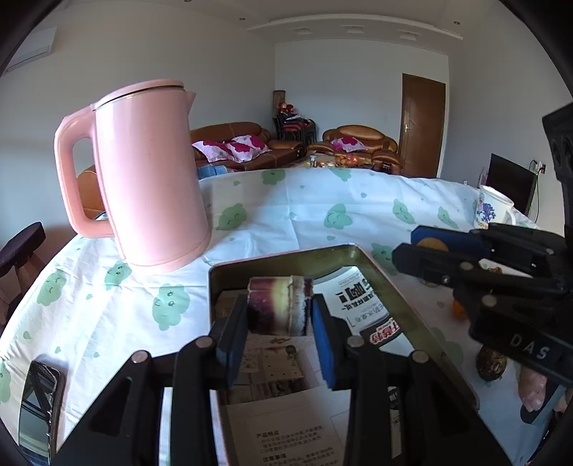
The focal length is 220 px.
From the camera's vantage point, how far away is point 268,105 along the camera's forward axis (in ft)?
12.351

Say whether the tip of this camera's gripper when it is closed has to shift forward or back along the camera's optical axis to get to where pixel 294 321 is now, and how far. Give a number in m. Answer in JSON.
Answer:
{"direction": "back", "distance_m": 0.024}

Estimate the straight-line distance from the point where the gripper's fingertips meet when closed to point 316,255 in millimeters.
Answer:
101

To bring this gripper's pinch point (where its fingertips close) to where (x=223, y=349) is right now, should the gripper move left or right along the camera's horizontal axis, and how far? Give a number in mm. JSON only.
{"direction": "left", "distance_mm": 21}

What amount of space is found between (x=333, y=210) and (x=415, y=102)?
4.315 metres

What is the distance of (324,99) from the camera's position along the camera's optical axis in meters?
3.544

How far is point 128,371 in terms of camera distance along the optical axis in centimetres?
5.4

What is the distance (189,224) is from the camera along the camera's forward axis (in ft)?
0.854

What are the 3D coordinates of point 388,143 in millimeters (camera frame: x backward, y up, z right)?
(-3136, 1751, 1856)

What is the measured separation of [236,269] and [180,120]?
0.182 m

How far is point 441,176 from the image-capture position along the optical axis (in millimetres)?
3214

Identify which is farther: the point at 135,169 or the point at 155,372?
the point at 135,169

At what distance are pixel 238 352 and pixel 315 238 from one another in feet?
0.798

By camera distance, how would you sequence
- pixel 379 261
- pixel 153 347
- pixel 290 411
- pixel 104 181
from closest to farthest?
pixel 290 411
pixel 153 347
pixel 104 181
pixel 379 261

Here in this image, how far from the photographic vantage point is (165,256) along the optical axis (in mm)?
245

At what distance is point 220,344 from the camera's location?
0.252 feet

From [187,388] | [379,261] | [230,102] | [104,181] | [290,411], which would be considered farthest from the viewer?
[230,102]

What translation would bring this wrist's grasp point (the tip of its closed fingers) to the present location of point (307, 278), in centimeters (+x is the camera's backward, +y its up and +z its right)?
(1.0, 1.6, 1.5)

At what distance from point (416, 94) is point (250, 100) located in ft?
10.184

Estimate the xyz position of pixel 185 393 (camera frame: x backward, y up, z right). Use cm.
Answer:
(-5.1, -4.5, -2.9)

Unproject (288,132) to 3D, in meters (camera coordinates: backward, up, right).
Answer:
(-3.679, 2.081, 0.145)

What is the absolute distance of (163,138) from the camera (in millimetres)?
192

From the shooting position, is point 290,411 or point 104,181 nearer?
point 290,411

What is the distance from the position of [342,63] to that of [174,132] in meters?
4.558

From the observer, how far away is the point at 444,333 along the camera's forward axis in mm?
161

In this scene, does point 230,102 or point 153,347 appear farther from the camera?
point 230,102

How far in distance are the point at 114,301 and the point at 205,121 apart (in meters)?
3.151
